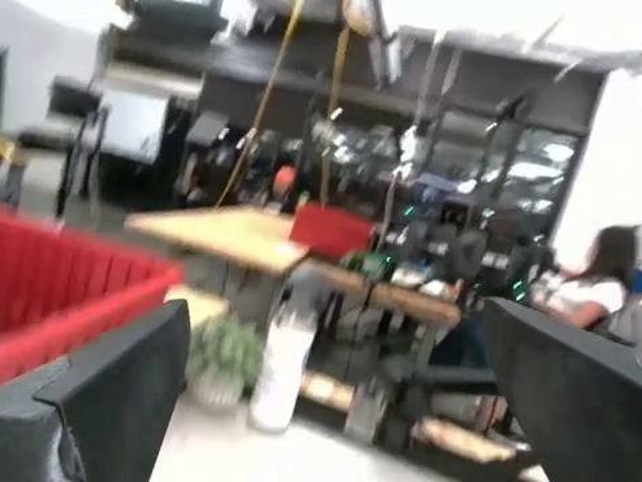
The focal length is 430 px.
1. Please report the distance between the lens and the spot at pixel (x=154, y=418). (in centimeters) Leave out the unit.
8
2. Please report the distance between the lens and the spot at pixel (x=282, y=224). (in centimeters) Leave out the unit.
292
3. Please report the distance between the lens and the spot at pixel (x=234, y=225). (in centimeters) Leave out the unit.
249
4. Please report the distance between the lens and the spot at pixel (x=498, y=351). (in centimeters) Leave out the unit.
10
5. Please report the distance between the lens and the spot at pixel (x=597, y=86). (in centimeters) Leave out the unit.
441
